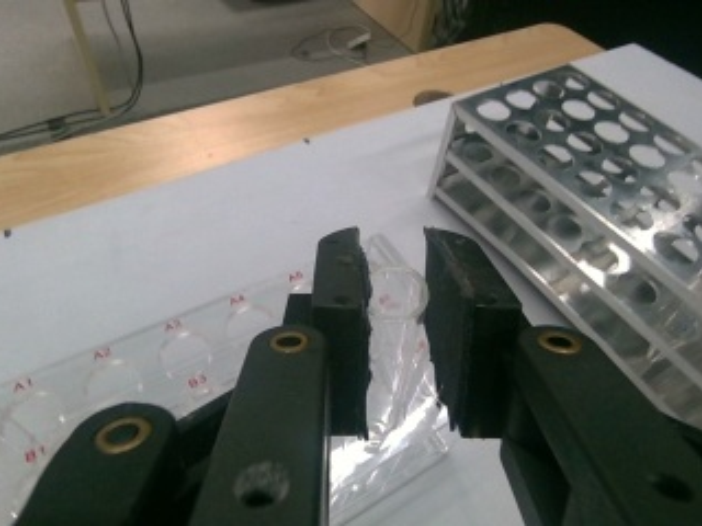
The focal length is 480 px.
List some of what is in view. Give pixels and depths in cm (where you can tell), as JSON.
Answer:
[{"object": "metal rack", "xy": [593, 165], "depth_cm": 24.4}, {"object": "clear plastic rack", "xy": [99, 384]}]

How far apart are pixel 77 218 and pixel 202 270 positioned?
0.089 meters

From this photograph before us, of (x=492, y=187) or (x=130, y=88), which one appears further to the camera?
(x=130, y=88)

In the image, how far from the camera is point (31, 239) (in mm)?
272

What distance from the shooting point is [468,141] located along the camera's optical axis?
284 millimetres

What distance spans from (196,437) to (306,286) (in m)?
0.114

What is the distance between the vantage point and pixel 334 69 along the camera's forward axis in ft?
5.766

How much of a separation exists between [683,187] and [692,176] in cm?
1.2

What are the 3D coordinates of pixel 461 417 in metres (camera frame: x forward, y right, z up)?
(0.086, 0.020, -0.028)

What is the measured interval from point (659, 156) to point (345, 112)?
0.247 m

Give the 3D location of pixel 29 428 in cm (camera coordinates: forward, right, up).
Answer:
(14.0, -9.6, -5.0)

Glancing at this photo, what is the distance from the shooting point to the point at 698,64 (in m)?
0.897

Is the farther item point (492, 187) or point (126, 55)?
point (126, 55)

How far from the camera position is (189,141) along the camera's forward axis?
0.374 metres

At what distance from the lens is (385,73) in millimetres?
466

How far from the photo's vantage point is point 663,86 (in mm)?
458

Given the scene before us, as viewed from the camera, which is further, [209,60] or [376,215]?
[209,60]

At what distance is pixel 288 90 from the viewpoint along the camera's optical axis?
0.432 metres
